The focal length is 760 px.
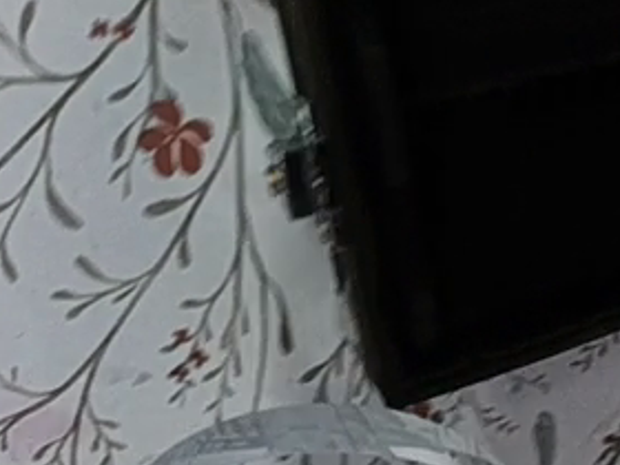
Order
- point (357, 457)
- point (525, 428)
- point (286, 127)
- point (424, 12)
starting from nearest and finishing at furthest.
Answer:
point (357, 457)
point (424, 12)
point (286, 127)
point (525, 428)

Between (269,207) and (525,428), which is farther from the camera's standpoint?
(525,428)

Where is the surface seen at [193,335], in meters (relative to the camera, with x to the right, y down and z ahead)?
(-0.025, 0.022, 0.162)

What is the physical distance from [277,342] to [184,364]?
21 mm

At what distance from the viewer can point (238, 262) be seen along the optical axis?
0.161 m

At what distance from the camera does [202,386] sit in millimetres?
165

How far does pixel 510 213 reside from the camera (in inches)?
5.77

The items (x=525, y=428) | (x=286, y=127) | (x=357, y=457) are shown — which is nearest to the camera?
(x=357, y=457)

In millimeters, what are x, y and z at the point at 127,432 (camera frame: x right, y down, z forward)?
(-41, 45, 164)

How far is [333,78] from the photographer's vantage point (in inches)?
4.76

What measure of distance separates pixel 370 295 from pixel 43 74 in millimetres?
78

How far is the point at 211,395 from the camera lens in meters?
0.166

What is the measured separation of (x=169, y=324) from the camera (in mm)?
160

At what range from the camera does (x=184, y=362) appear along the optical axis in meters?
0.163

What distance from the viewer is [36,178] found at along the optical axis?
0.148 metres

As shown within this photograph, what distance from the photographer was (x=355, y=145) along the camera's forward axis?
12.4 cm

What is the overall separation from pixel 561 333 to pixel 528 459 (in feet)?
0.197

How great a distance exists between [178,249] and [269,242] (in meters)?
0.019

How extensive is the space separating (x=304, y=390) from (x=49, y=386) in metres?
0.057

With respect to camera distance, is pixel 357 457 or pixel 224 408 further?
pixel 224 408

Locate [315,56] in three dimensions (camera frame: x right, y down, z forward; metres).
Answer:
(0.001, -0.029, 0.121)
